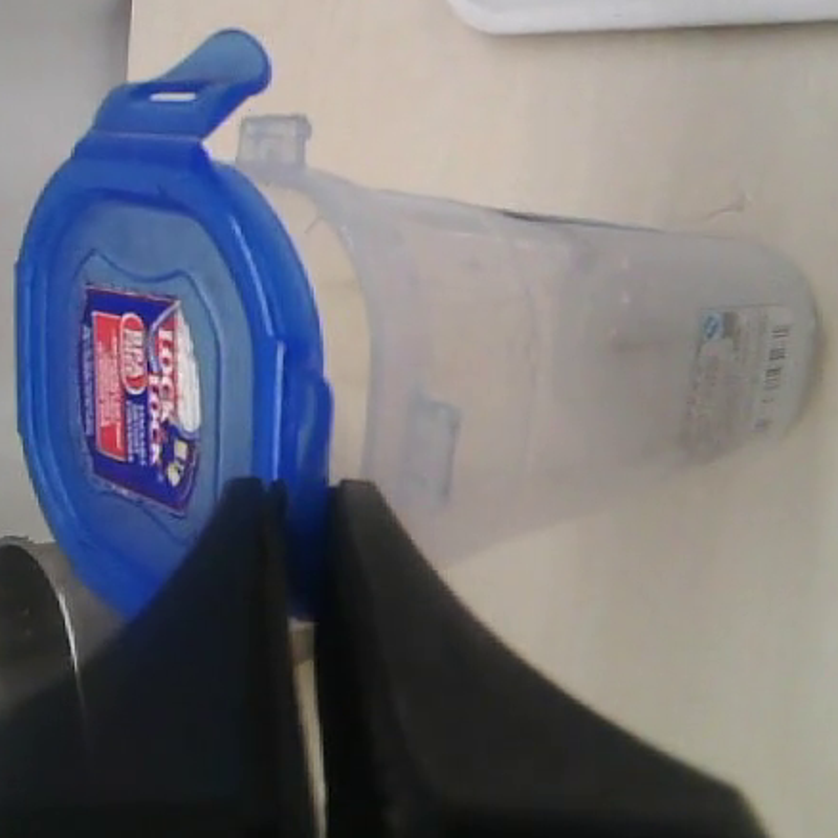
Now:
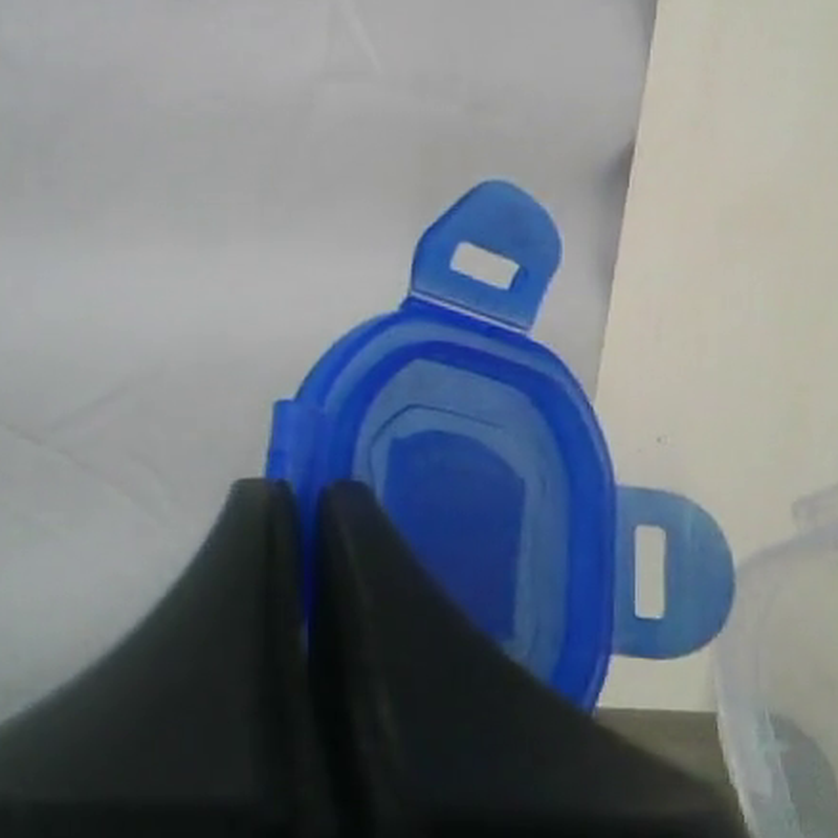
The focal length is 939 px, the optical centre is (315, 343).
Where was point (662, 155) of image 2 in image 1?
out of view
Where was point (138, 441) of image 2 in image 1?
out of view
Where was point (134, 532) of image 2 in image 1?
out of view
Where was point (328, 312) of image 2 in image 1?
out of view
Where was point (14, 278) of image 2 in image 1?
out of view
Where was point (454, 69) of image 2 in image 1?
out of view
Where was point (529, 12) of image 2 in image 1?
out of view
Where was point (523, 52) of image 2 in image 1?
out of view
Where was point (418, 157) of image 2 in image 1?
out of view
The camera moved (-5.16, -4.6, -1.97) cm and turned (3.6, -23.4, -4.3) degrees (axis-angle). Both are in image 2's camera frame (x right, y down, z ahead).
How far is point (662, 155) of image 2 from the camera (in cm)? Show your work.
Match in image 1: out of view, so can't triangulate
Depth by eye ≈ 49.5 cm
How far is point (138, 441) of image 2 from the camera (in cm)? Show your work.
Match in image 1: out of view, so can't triangulate
Depth by eye ≈ 47.3 cm
